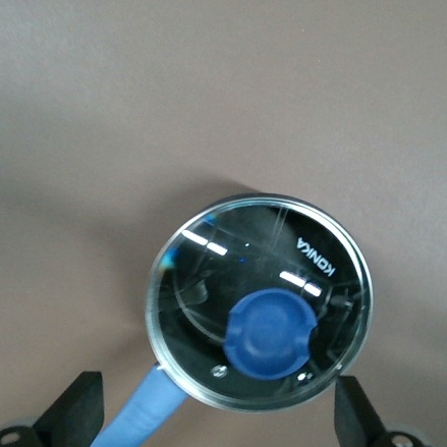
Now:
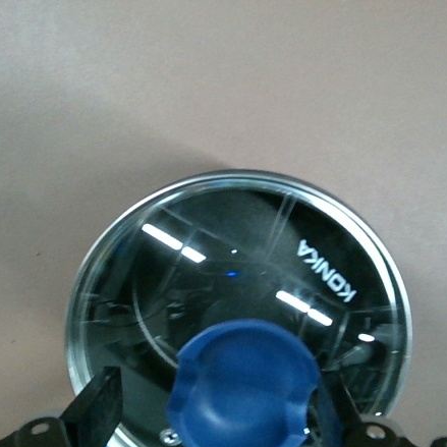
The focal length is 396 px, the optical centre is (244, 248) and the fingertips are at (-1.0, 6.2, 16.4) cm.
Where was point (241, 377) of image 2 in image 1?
[268, 323]
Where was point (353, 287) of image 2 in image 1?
[334, 266]
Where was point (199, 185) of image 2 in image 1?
[226, 206]
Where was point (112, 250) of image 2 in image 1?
[170, 251]
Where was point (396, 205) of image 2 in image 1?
[363, 205]
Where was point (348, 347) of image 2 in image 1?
[332, 306]
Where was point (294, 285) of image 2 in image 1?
[293, 267]
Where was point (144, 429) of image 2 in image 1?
[198, 369]
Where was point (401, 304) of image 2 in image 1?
[365, 276]
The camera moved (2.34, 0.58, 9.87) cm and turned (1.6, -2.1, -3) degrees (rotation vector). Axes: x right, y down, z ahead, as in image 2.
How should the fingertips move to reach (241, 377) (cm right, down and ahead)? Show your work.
Same point in image 1: (268, 323)
Lens distortion: small
With the camera's turn undone = (268, 323) rotated by (-1.6, 2.1, 3) degrees = (278, 336)
Disparity in y = 336 - 377 = -41 px
Pixels from centre = 336 - 248 = 88 px
Depth = (focal length * move down - pixels from centre * move ahead) / disparity = (396 * 0.58 - 88 * 9.87) / (-41) = (229.68 - 868.56) / (-41) = -638.88 / (-41) = 15.6 cm
Right of the camera = (x - centre x) * depth / focal length = (241 - 244) * 15.6 / 396 = -0.1 cm
Down from the camera = (y - centre y) * depth / focal length = (377 - 248) * 15.6 / 396 = 5.1 cm
Offset = (right, down, depth) - fingertips = (-0.1, 5.1, 15.6) - (-1.0, 6.2, 16.4) = (0.9, -1.1, -0.8) cm
Between the fingers? maybe
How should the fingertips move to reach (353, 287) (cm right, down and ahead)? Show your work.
Same point in image 1: (334, 266)
Lens distortion: small
With the camera's turn undone = (334, 266) rotated by (-1.6, 2.1, 3) degrees = (348, 282)
Disparity in x = 348 - 353 = -5 px, too small to triangulate
Depth by eye ~ 19.9 cm
Right of the camera = (x - centre x) * depth / focal length = (353 - 244) * 19.9 / 396 = 5.5 cm
Down from the camera = (y - centre y) * depth / focal length = (287 - 248) * 19.9 / 396 = 2.0 cm
Offset = (right, down, depth) - fingertips = (5.5, 2.0, 19.9) - (-1.0, 6.2, 16.4) = (6.5, -4.2, 3.5) cm
Between the fingers? no
